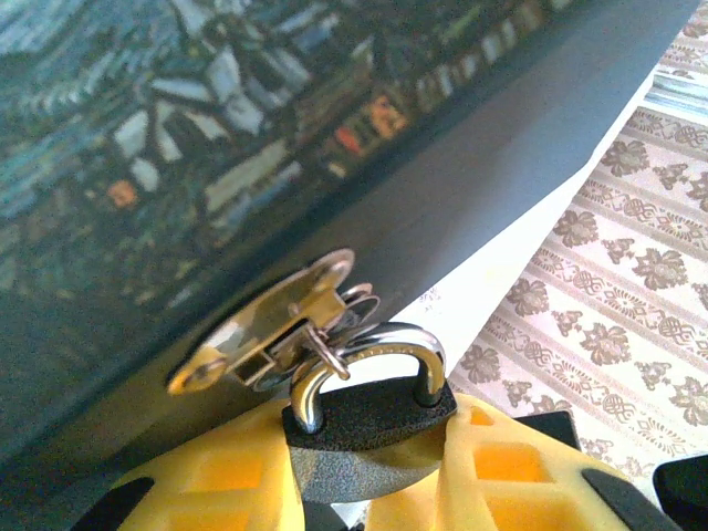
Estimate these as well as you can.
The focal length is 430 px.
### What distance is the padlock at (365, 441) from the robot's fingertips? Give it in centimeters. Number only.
1.8

